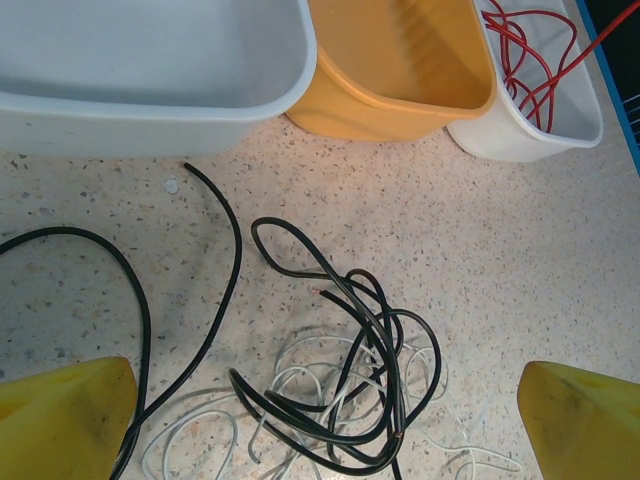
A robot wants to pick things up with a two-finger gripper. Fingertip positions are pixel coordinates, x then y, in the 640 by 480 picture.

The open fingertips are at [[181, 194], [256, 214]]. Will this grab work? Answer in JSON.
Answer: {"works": false, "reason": "slips"}

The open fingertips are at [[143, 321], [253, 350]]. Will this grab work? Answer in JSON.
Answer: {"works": true}

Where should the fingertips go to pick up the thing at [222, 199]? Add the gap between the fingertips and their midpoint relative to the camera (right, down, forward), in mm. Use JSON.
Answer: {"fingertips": [[191, 284], [246, 293]], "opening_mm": 29, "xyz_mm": [-50, 25, 194]}

